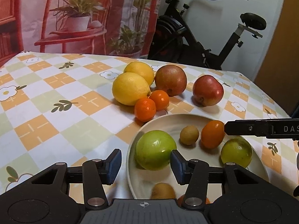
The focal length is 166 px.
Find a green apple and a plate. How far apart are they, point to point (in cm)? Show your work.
Green apple: at (155, 149), depth ≈ 15.4 cm
Plate: at (170, 119), depth ≈ 24.3 cm
Gap in the image plane ≈ 3.7 cm
Depth gap = 24.3 - 15.4 = 8.9 cm
Distance = √(gap in the image plane² + depth gap²) = √(3.7² + 8.9²) = 9.6 cm
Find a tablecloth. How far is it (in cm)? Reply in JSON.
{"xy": [37, 106], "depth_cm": 24.1}
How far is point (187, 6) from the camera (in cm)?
110.8
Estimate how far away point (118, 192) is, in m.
0.16
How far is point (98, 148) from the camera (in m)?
0.21
